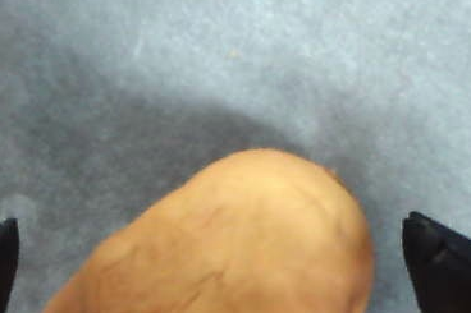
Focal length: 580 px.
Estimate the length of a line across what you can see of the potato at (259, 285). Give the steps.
Physical span ≈ 7.1 cm
Edges: (64, 285), (371, 285)
Span in the image = 371 − 64 = 307 px
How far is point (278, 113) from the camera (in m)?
0.18
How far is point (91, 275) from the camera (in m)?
0.13
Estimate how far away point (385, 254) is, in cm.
17.5
